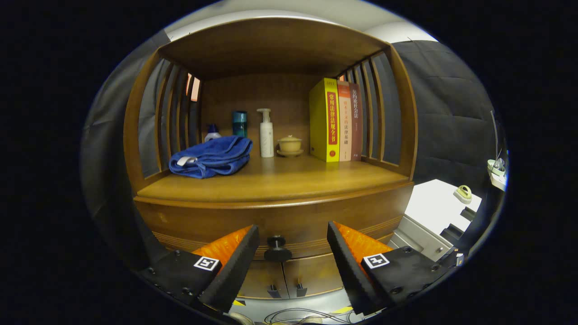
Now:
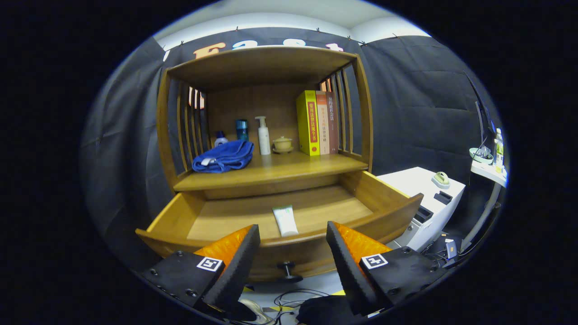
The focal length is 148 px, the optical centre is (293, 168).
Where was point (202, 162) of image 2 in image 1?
[178, 161]
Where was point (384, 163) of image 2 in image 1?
hidden
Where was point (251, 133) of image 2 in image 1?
[251, 129]
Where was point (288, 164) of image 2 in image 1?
[297, 173]
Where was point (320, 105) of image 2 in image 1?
[342, 97]
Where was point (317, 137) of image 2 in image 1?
[337, 138]
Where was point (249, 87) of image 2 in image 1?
[254, 75]
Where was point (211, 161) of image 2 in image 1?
[189, 161]
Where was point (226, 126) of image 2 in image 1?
[220, 118]
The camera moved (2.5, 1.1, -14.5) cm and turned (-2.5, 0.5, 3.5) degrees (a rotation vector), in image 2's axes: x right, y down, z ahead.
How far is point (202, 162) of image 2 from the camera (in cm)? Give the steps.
Same point in image 1: (178, 161)
Lens distortion: too large to triangulate
Depth ≈ 40.0 cm
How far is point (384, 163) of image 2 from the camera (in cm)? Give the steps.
Same point in image 1: hidden, so can't triangulate
Depth ≈ 119.8 cm
